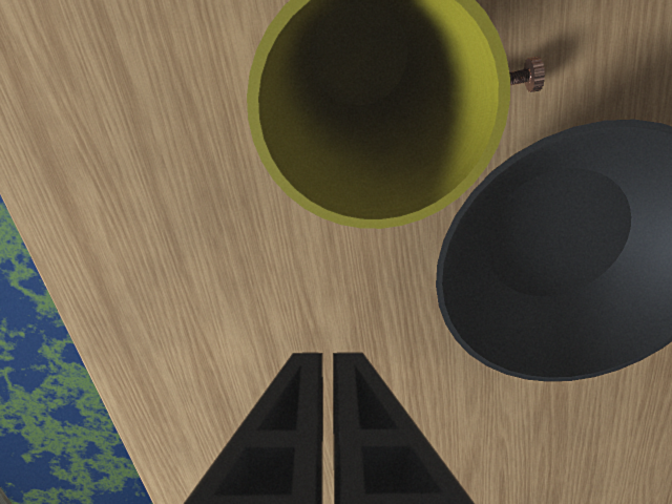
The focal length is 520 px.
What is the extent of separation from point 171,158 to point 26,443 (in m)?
1.81

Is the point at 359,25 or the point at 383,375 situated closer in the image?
the point at 359,25

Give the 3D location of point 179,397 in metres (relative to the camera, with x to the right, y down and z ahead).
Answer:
(-0.097, 0.090, 0.320)

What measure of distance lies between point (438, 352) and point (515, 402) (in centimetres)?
6.7

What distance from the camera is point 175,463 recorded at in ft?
1.15

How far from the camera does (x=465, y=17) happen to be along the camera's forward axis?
13.0 centimetres

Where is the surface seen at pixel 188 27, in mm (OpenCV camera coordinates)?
(-63, -95, 220)

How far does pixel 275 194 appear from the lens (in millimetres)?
257

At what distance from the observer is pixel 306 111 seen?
19.2 centimetres

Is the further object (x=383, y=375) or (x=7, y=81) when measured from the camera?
(x=383, y=375)

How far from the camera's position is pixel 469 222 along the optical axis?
0.25 metres

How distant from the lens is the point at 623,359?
0.870 ft

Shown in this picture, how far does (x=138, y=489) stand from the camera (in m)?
1.78

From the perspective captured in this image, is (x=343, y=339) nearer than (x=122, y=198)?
No

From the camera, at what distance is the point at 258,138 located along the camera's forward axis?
13.9cm

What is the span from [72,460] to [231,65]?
1.86 metres

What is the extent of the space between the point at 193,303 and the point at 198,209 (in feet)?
0.19

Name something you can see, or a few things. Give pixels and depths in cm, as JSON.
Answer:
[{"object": "cup", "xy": [378, 105], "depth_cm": 22.7}, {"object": "bowl", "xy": [565, 255], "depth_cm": 27.1}, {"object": "bolt", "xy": [529, 75], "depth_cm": 22.1}]
